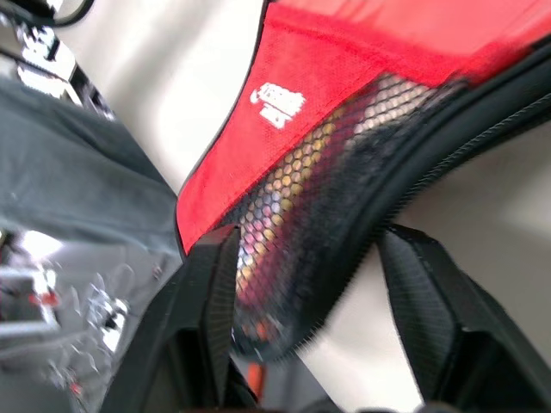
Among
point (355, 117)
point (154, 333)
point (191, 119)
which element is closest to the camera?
point (154, 333)

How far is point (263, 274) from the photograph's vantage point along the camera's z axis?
135mm

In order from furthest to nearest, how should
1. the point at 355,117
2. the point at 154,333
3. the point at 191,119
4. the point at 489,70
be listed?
the point at 191,119 → the point at 355,117 → the point at 489,70 → the point at 154,333

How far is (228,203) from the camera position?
0.566ft

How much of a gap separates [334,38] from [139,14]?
0.943ft

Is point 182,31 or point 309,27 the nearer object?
point 309,27

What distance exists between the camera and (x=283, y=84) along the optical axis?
0.154m

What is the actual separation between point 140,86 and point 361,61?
25.4cm

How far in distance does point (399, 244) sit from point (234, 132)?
0.121m

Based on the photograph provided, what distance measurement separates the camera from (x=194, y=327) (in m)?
0.062

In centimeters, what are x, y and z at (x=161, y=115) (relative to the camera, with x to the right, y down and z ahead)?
(-9.2, -7.8, 28.7)

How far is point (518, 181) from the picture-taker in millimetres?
115

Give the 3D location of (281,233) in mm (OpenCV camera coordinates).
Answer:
(5, 11, 135)

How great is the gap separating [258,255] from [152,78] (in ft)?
0.771

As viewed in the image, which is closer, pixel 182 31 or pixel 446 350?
pixel 446 350

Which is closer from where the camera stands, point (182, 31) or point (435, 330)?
point (435, 330)

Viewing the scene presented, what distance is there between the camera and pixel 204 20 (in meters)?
0.267

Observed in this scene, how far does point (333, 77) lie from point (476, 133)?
0.202 feet

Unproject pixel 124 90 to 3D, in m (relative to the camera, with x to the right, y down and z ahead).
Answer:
(-0.145, -0.116, 0.337)

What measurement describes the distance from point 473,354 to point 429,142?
0.177 feet

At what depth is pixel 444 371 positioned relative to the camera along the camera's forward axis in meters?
0.066

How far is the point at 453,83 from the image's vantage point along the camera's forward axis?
91 mm

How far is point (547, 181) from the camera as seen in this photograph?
0.364 ft
